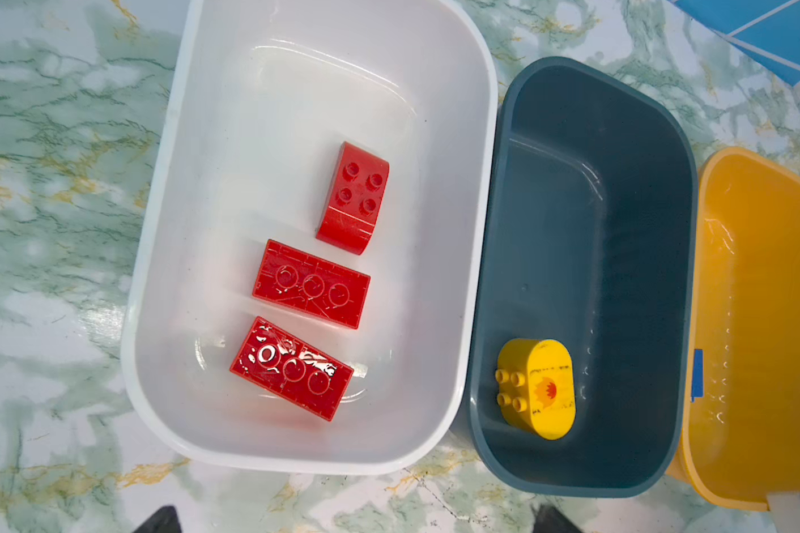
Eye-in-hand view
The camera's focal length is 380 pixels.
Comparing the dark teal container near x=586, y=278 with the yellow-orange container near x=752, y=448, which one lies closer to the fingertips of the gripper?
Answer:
the dark teal container
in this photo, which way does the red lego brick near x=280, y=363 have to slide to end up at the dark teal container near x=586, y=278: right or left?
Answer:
right
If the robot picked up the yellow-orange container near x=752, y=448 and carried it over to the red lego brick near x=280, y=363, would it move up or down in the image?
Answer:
up
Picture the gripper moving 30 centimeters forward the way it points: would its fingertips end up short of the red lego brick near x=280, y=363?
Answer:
no
